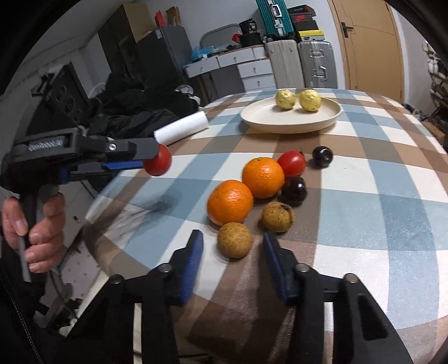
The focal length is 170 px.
> what is distance of the small round brownish-yellow fruit at (235, 239) to the camera
Use centimeters. Roughly is fine. Answer in a sentence.
That's 13 cm.
> Camera distance of the white paper towel roll at (182, 130) (centimeters)? Roughly is fine. Answer in a sentence.
That's 37 cm.
> Tell me how wide the small round brownish-yellow fruit at (235, 239) is. Use centimeters. Roughly is fine. Tell me briefly.
About 3 cm across.
